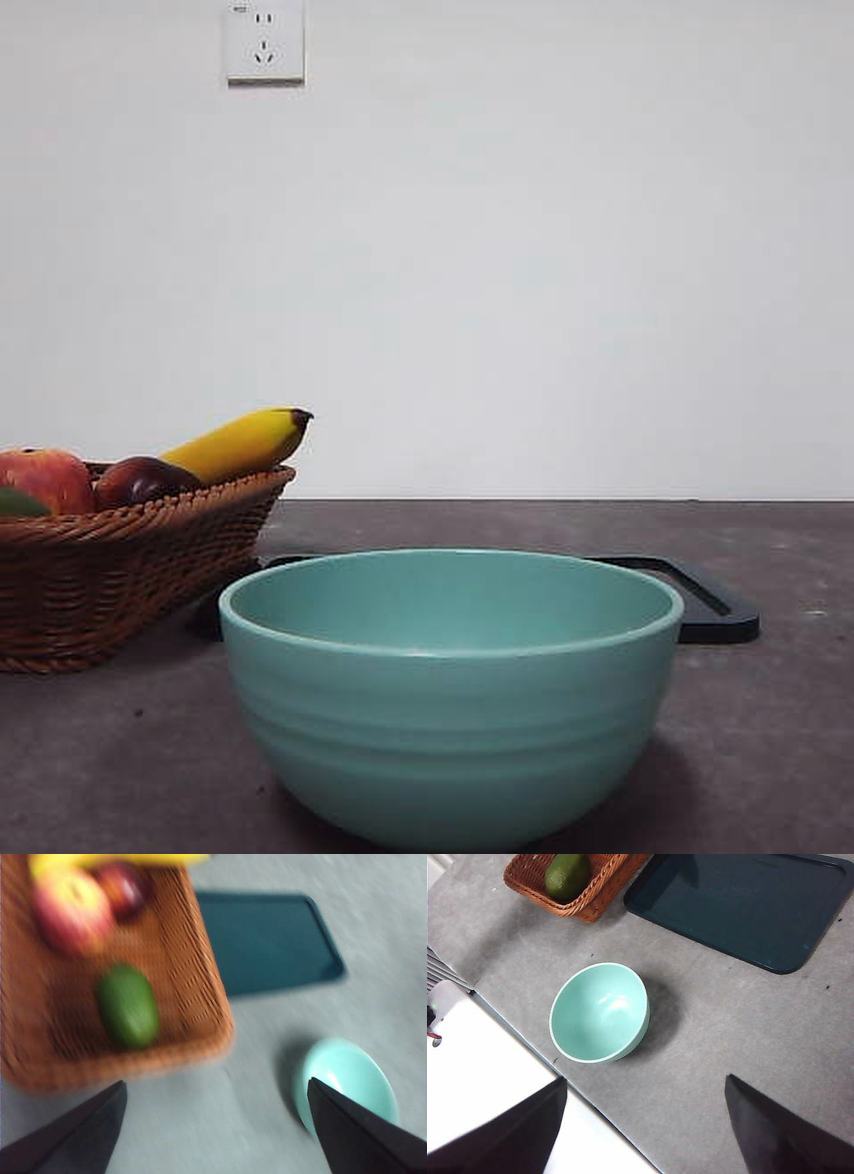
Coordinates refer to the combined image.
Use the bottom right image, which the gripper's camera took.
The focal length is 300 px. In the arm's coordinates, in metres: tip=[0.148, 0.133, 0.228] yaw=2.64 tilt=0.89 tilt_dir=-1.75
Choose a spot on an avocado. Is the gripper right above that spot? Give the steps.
Avocado: pixel (566, 874)
Going straight down, the gripper lands at: (720, 1129)
Offset right in the image ≈ -0.173 m
Offset up in the image ≈ 0.343 m
Image right, in the arm's axes = (cos(yaw), sin(yaw)) = (cos(2.64), sin(2.64)) = (-0.877, 0.481)
Image up, in the arm's axes = (-sin(yaw), cos(yaw)) = (-0.481, -0.877)
Move = offset right * image right + offset up * image up = -0.173 * (-0.877, 0.481) + 0.343 * (-0.481, -0.877) = (-0.013, -0.384) m
New position = tip + move = (0.148, 0.133) + (-0.013, -0.384) = (0.135, -0.251) m
Length of the move = sqrt((-0.013)^2 + (-0.384)^2) = 0.384 m
Lined up (within 0.02 m)? 0.384 >= 0.02, so no
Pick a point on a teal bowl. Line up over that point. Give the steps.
Teal bowl: pixel (600, 1012)
Going straight down, the gripper lands at: (720, 1129)
Offset right in the image ≈ -0.136 m
Offset up in the image ≈ 0.144 m
Image right, in the arm's axes = (cos(yaw), sin(yaw)) = (cos(2.64), sin(2.64)) = (-0.877, 0.481)
Image up, in the arm's axes = (-sin(yaw), cos(yaw)) = (-0.481, -0.877)
Move = offset right * image right + offset up * image up = -0.136 * (-0.877, 0.481) + 0.144 * (-0.481, -0.877) = (0.050, -0.192) m
New position = tip + move = (0.148, 0.133) + (0.050, -0.192) = (0.198, -0.059) m
Length of the move = sqrt(0.050^2 + (-0.192)^2) = 0.198 m
Lined up already (within 0.02 m)? 0.198 >= 0.02, so no
